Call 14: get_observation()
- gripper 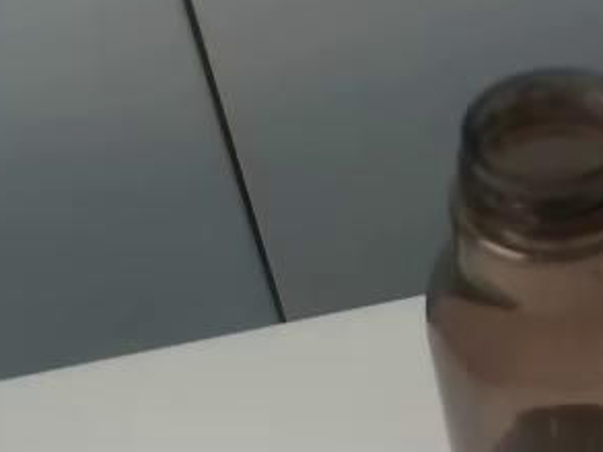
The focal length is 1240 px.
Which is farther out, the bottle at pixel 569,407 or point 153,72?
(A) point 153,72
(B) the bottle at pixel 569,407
(A)
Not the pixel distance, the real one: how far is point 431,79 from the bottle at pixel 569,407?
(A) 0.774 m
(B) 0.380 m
(B)
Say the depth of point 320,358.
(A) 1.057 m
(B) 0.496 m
(B)
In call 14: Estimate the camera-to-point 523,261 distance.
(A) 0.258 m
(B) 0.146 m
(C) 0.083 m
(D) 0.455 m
(A)
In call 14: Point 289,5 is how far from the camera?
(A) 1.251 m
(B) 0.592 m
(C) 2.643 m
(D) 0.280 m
(B)
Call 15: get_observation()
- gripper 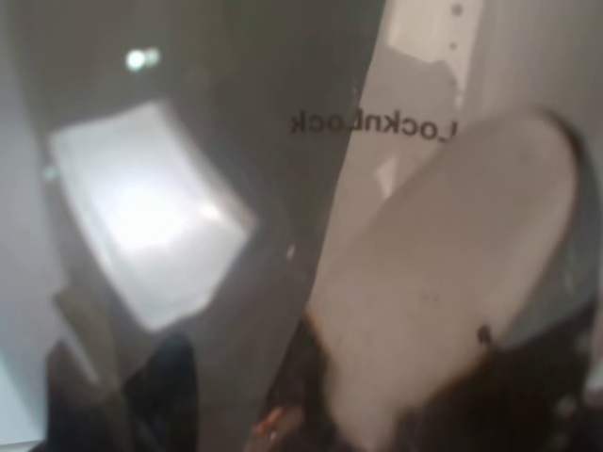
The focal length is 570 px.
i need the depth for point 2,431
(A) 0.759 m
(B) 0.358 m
(B)
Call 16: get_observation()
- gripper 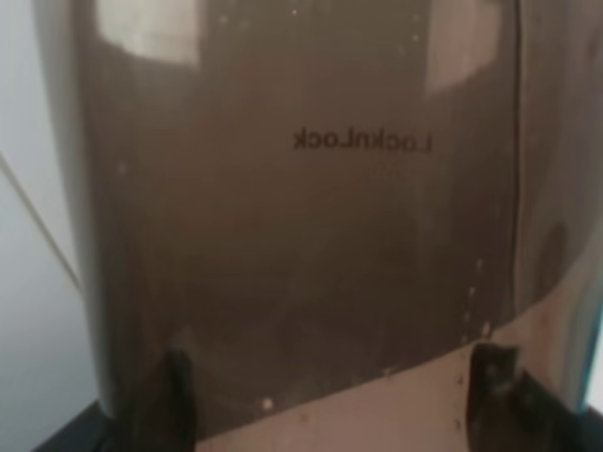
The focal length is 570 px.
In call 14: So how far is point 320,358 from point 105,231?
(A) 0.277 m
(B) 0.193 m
(B)
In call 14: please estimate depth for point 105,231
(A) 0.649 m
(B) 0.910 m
(A)
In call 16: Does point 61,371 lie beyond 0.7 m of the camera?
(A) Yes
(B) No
(B)
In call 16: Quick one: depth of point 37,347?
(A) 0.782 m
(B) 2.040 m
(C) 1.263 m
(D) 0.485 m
(D)
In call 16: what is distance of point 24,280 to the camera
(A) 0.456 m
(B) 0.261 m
(A)
